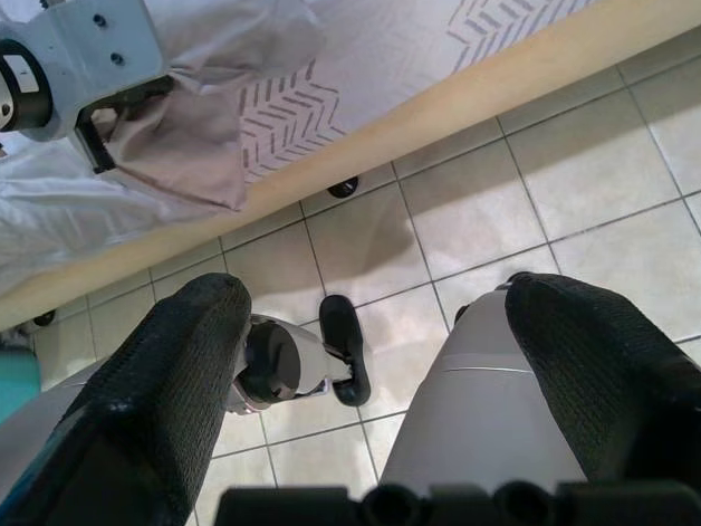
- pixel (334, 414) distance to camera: 0.760 meters.
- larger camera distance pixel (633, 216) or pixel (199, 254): Pixel (199, 254).
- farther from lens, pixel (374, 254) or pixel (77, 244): Pixel (374, 254).
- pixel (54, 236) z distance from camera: 0.501 meters.
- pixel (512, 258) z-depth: 0.681 meters.
